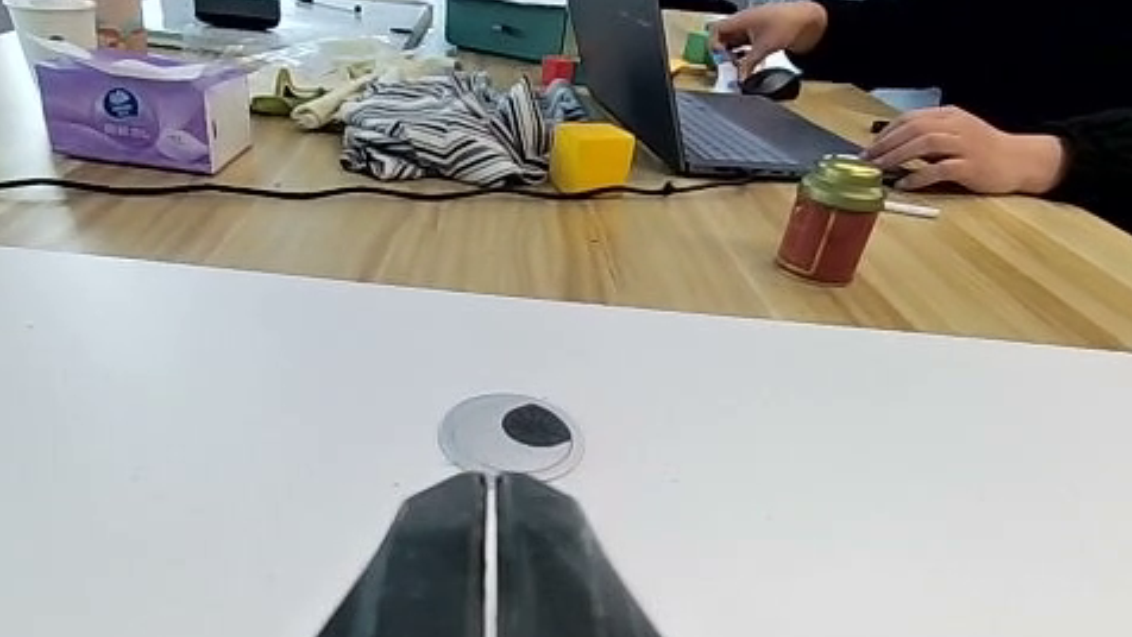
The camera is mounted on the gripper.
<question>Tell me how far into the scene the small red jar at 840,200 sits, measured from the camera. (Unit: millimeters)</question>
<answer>I'd estimate 438 mm.</answer>
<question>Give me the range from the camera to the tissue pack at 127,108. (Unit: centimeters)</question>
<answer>That's 52.3 cm.</answer>
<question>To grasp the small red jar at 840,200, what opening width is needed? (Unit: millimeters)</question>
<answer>Close to 48 mm.</answer>
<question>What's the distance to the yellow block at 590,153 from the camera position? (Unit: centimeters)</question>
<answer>Its depth is about 55.4 cm.</answer>
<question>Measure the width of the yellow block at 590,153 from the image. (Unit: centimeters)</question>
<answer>Somewhere near 6.2 cm.</answer>
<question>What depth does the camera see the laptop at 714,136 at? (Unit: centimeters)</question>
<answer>It's about 70.9 cm away.</answer>
